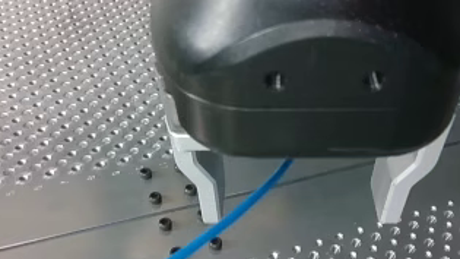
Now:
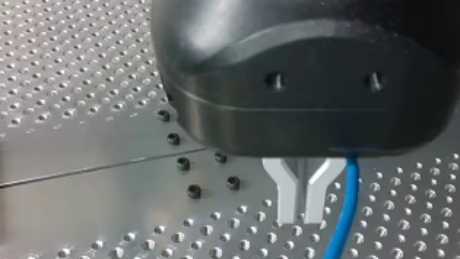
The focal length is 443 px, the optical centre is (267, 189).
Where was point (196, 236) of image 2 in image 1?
out of view
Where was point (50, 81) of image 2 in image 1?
[31, 139]
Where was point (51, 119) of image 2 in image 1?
[32, 179]
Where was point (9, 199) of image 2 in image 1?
out of view
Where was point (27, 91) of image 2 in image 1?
[7, 150]
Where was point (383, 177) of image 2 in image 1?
[364, 232]
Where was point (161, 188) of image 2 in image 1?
[143, 250]
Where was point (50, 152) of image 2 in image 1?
[30, 216]
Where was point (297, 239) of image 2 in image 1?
out of view
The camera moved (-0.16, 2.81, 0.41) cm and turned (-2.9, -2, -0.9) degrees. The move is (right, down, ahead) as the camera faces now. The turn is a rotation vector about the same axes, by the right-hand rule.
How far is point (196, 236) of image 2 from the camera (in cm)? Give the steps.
Match in image 1: out of view, so can't triangulate
Depth by eye ≈ 30.2 cm
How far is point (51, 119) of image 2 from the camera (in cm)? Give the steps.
Match in image 1: (32, 179)
Lens distortion: small
Corrected for the turn = (32, 179) rotated by (2.9, 2, 0.9) degrees = (51, 153)
Parallax in y = 153 - 119 = 34 px
Pixels from centre = 153 - 189 = -36 px
Depth = (focal length × move down - pixels from centre × move ahead) / parallax = (443 × 2.81 - (-36) × 0.41) / 34 = (1244.83 - (-14.76)) / 34 = 1259.59 / 34 = 37.0 cm
